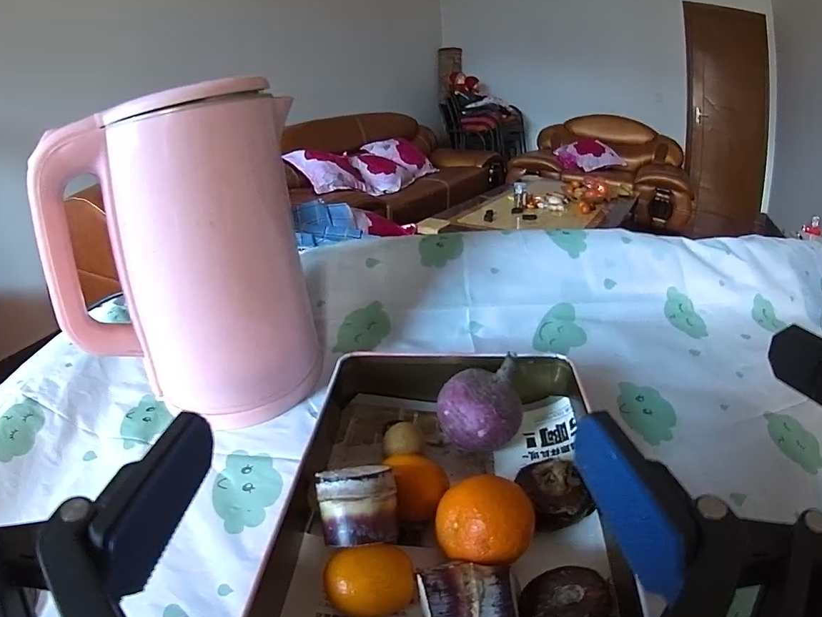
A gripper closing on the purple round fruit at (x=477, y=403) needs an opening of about 0.049 m.
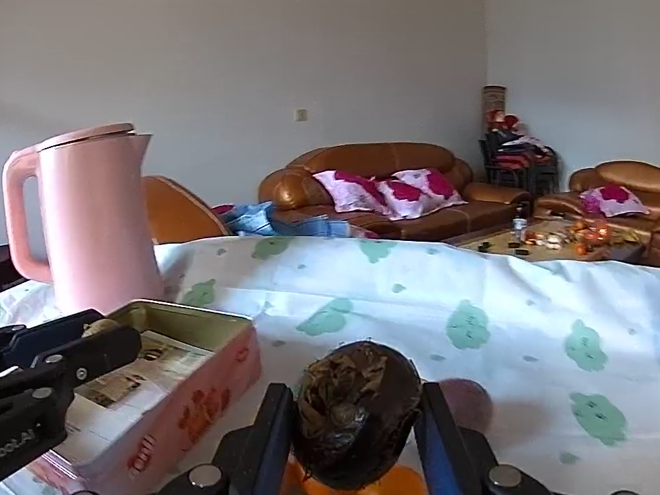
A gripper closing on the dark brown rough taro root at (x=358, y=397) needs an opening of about 0.031 m.
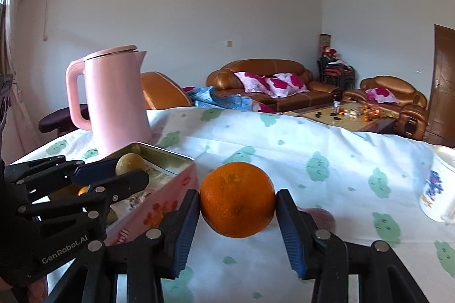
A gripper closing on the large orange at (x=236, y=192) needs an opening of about 0.041 m.
